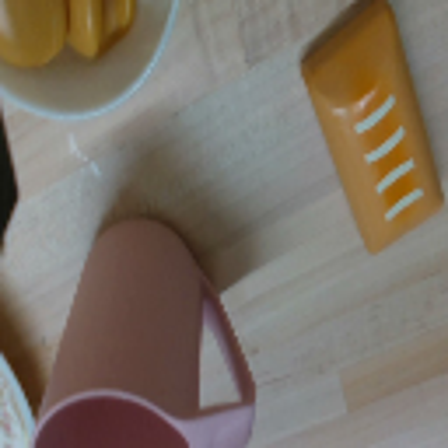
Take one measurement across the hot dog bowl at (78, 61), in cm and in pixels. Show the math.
True size ≈ 6.6 cm
Edge pixels: (16, 102), (166, 37)
Apparent size = √((166 - 16)² + (102 - 37)²) = 163 px
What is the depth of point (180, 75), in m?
0.229
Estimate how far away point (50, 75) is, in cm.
19.2
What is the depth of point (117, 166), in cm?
24.5
